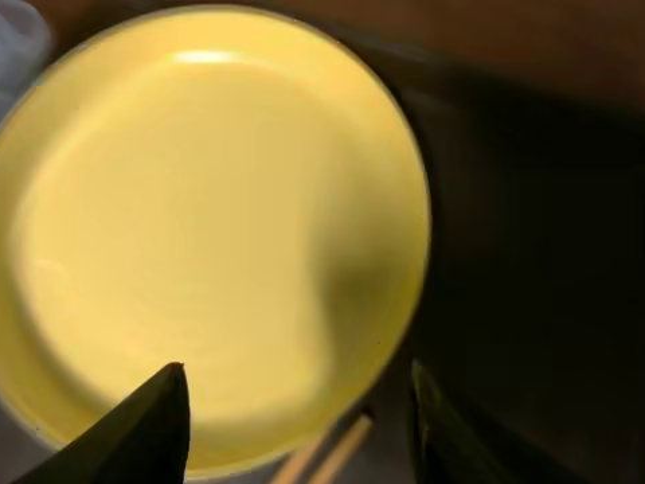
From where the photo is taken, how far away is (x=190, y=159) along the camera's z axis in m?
0.186

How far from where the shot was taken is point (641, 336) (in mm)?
164

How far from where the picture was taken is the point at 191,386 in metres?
0.164

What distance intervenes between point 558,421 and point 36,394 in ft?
0.621

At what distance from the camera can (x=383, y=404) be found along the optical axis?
0.531ft

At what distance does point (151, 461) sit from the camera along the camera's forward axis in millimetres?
69

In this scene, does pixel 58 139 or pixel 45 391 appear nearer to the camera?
pixel 45 391

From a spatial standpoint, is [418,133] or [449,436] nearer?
[449,436]

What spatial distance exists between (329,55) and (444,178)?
0.225 ft

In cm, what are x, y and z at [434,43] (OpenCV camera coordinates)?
(4.9, -8.8, 19.6)

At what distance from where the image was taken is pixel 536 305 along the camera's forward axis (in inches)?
6.61

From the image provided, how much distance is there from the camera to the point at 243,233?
0.582 ft

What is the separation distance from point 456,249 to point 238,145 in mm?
99

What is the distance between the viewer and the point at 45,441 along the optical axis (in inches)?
6.42

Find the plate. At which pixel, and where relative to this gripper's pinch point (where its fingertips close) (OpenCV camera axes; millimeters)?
(200, 215), offset (-44, -45, 86)

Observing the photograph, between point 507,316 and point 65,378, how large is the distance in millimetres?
172

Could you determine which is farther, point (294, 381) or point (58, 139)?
point (58, 139)

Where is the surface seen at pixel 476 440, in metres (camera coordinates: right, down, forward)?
(0.022, 0.028, 0.063)
